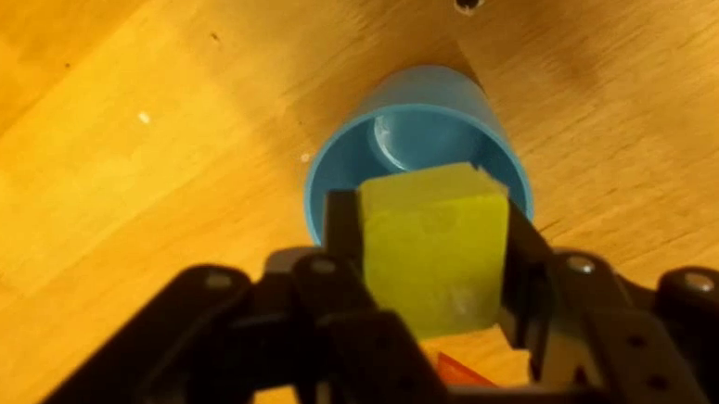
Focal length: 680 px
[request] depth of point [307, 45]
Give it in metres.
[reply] around 0.319 metres
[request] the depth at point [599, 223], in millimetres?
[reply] around 330 millimetres
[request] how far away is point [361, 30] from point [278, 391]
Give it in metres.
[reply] around 0.256 metres
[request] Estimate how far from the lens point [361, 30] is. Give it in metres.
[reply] around 0.309 metres
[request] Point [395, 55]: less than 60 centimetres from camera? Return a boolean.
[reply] true
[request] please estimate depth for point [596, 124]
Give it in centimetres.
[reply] around 30.9 centimetres
